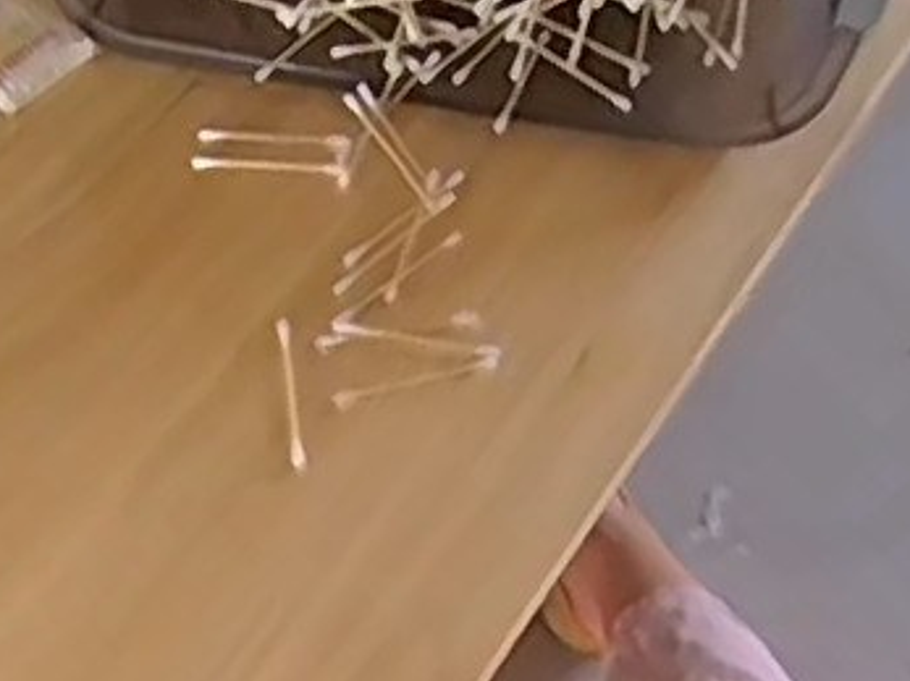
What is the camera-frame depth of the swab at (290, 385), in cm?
61.2
